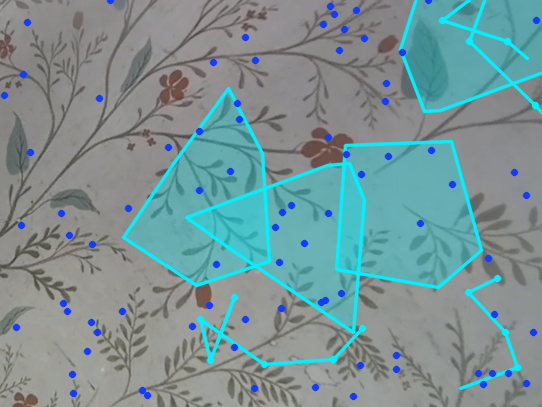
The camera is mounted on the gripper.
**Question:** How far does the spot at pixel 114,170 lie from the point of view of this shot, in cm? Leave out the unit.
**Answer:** 26.0

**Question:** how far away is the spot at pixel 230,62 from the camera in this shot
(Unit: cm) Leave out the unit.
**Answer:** 26.4

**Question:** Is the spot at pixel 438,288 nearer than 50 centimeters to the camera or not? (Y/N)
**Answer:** Y

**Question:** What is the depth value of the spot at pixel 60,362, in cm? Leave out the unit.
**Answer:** 24.8

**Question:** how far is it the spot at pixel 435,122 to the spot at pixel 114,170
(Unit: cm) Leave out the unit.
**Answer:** 13.9

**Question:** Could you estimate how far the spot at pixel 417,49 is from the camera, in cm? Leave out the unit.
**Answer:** 25.8

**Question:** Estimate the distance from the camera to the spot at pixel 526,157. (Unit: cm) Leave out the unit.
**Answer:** 24.8

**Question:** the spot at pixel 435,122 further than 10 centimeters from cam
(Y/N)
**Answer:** Y

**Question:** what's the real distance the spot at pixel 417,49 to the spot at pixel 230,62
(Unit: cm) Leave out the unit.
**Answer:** 7.7

